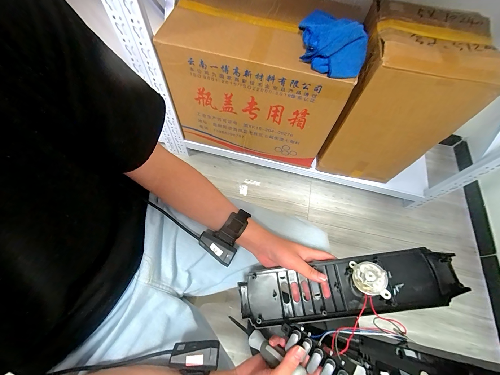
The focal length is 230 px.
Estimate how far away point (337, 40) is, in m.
0.573
